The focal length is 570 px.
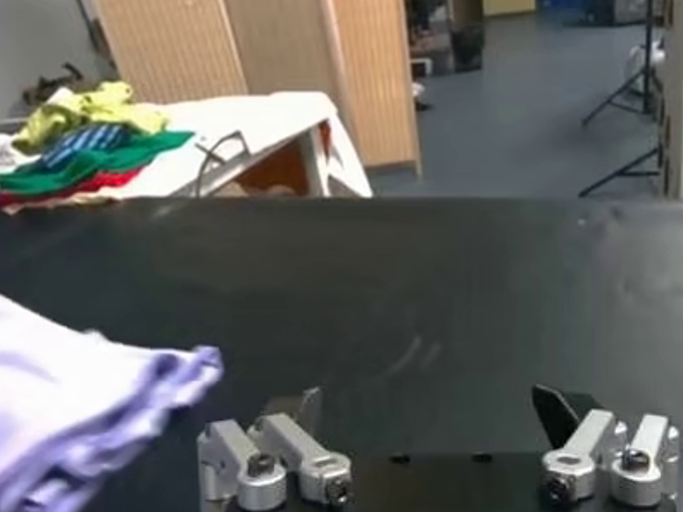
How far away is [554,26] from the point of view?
5649mm

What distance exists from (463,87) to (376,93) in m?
1.908

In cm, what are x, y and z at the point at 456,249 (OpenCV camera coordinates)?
(10.8, -0.6, 52.4)

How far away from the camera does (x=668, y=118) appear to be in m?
1.425

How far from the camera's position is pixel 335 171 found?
136.6 centimetres

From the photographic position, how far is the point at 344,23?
96.64 inches

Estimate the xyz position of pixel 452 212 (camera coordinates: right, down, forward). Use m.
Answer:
(0.118, -0.045, 0.590)

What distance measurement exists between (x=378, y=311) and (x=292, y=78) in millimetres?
2068

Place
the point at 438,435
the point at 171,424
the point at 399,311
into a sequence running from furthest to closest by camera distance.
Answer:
1. the point at 399,311
2. the point at 171,424
3. the point at 438,435

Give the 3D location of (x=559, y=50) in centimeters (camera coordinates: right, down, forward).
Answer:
(186.8, -175.7, 469.5)

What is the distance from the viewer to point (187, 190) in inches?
38.09

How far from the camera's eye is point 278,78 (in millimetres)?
2409

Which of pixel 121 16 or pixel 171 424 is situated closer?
pixel 171 424

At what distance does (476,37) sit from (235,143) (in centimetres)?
424.6

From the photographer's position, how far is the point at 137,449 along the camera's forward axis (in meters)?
0.390

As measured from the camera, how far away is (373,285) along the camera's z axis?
50.4cm

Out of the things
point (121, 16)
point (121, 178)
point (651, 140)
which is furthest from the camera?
point (651, 140)

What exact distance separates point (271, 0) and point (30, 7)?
7.444 feet

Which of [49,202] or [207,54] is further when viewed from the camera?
[207,54]

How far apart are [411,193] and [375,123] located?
38.9cm

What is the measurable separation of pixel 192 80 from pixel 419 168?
119.5 centimetres

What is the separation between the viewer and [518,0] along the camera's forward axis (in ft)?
22.631

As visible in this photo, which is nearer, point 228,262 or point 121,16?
point 228,262
